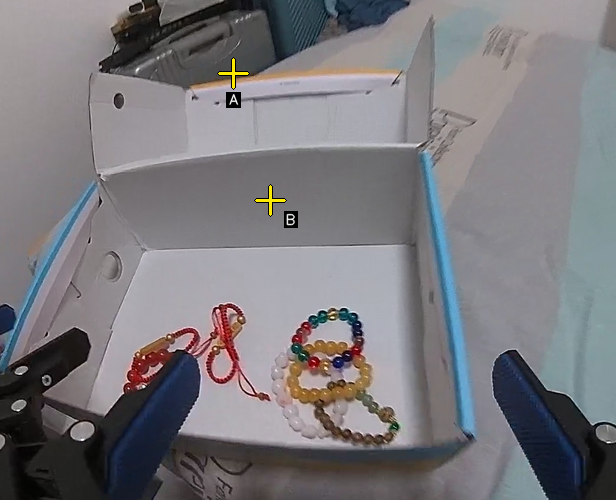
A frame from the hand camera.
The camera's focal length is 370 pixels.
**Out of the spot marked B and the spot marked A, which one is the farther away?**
spot marked A

